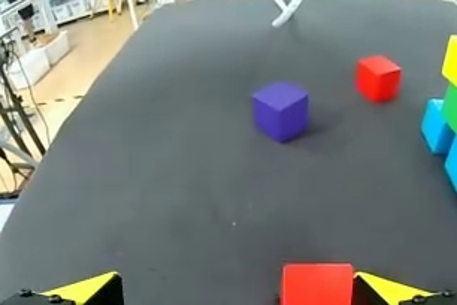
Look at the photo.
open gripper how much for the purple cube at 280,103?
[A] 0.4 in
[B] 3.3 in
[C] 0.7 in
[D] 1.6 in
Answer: D
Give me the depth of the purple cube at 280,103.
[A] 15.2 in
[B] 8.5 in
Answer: B
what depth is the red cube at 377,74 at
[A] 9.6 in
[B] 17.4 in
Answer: A
